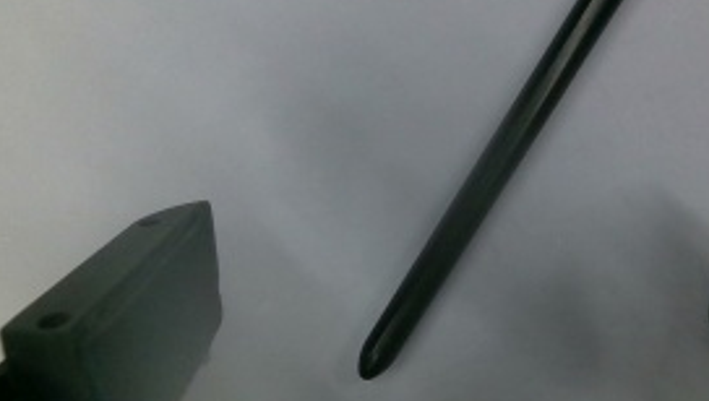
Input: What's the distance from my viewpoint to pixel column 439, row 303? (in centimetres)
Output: 11.9 centimeters
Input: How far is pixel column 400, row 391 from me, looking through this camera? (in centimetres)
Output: 12.4 centimeters
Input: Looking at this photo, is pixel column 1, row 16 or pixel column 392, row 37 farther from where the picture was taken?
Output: Pixel column 1, row 16
